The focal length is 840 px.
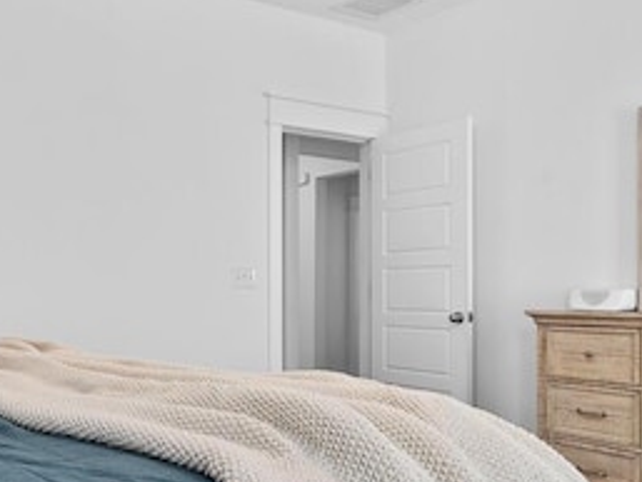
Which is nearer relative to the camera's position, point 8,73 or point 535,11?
point 8,73

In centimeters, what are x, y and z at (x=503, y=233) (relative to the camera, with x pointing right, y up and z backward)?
(93, 4, -462)

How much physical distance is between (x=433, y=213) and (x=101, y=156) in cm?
186

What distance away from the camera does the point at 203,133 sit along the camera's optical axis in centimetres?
430

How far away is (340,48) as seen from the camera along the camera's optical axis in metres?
4.98

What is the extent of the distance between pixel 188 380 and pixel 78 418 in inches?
15.5

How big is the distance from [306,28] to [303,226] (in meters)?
2.68

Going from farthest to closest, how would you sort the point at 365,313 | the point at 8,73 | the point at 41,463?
the point at 365,313 > the point at 8,73 > the point at 41,463

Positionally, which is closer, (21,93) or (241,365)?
(21,93)

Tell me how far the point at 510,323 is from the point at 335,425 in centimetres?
357

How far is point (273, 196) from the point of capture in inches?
181

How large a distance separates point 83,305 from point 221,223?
90 cm

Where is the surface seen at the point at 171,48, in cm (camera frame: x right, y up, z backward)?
(-77, 98, -421)

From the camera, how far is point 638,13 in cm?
409

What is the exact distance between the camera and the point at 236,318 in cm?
437

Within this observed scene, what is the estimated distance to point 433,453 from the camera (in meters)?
1.11

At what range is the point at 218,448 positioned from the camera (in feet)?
3.42

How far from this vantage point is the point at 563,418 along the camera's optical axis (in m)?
3.80

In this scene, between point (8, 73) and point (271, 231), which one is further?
point (271, 231)

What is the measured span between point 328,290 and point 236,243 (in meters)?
2.92

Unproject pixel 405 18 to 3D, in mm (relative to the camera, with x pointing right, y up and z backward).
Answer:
(457, 1273, -4960)

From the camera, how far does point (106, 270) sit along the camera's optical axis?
3.86 meters

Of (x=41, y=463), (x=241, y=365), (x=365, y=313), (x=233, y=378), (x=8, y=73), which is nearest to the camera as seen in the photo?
(x=41, y=463)
